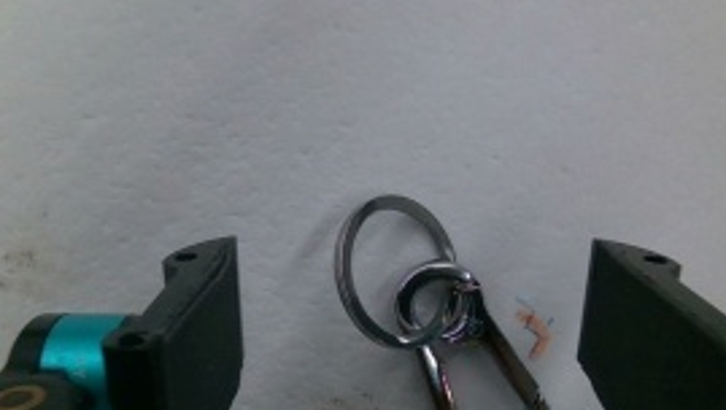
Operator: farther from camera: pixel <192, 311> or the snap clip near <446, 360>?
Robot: The snap clip near <446, 360>, it's more distant.
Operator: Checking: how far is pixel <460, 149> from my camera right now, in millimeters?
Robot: Somewhere near 128 mm.
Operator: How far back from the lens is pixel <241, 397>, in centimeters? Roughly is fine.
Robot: The camera is 12 cm from pixel <241, 397>.
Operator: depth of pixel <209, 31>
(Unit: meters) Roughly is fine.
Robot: I'd estimate 0.12 m.
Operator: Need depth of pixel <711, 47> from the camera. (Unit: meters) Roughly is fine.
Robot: Depth: 0.13 m.
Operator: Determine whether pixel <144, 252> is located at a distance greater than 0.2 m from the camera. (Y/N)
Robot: N
